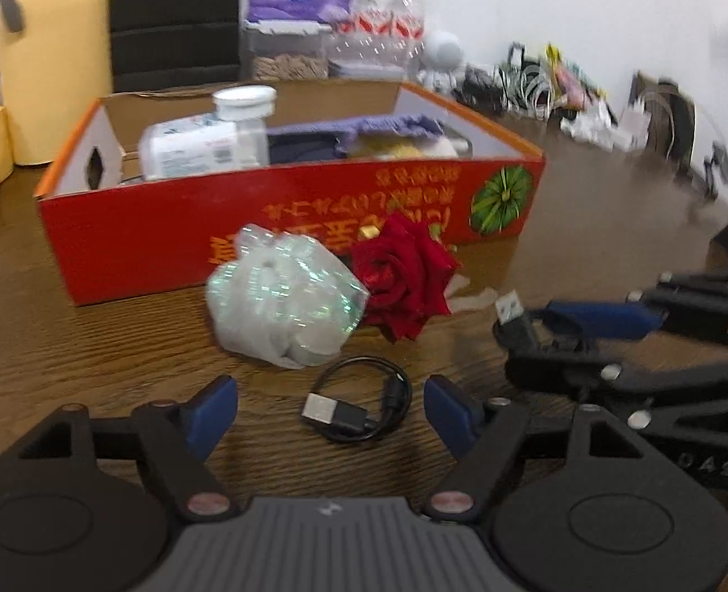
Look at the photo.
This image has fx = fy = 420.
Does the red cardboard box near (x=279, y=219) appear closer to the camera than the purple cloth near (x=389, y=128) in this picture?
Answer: yes
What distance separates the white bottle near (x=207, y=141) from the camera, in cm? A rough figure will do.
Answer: Its depth is about 23 cm.
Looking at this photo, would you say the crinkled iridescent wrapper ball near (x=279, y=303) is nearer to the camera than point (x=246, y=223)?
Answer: yes
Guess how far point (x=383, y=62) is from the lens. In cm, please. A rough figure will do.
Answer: Looks like 59 cm.
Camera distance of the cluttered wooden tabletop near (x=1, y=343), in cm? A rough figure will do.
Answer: 16 cm or so.
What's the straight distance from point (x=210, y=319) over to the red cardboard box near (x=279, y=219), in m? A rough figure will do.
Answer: roughly 0.06 m
